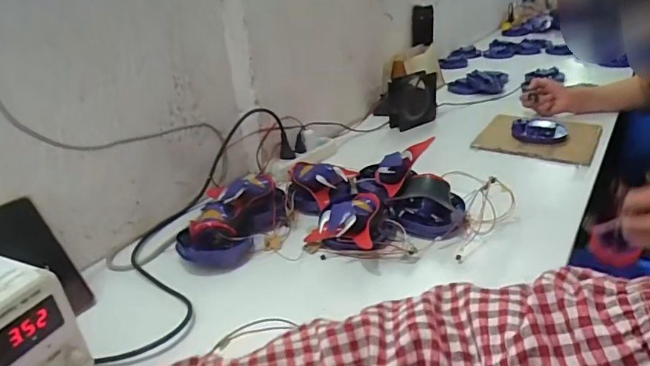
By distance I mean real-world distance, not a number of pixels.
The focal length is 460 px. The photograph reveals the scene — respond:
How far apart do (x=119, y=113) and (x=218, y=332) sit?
1.141 ft

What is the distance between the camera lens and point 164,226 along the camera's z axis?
752 millimetres

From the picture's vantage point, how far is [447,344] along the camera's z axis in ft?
0.873

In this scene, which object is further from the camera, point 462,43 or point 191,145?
point 462,43

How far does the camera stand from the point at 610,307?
0.755 ft

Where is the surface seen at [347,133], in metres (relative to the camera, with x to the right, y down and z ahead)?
(0.052, -0.112, 1.050)

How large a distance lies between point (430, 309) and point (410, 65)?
1.099 meters

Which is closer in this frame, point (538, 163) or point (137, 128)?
point (137, 128)

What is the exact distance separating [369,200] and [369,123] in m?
0.486

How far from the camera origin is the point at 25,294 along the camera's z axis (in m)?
0.404

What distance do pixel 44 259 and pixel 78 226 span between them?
0.081 meters

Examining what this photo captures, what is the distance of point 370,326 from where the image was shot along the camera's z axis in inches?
10.82

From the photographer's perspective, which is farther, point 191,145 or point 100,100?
point 191,145

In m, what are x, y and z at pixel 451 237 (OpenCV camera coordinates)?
(0.184, 0.079, 0.667)

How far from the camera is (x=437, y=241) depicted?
66.5cm

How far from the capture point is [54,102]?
0.609m

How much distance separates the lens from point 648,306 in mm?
221

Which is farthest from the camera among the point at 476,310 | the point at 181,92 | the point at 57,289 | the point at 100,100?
the point at 181,92

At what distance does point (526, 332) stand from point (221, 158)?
71.0 cm

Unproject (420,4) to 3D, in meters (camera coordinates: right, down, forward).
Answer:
(0.271, -0.505, 1.314)

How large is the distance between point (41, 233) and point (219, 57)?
38.7cm

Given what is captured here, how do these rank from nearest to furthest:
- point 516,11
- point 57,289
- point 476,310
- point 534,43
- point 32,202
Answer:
1. point 476,310
2. point 57,289
3. point 32,202
4. point 534,43
5. point 516,11

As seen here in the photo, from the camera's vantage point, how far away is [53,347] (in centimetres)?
43.0
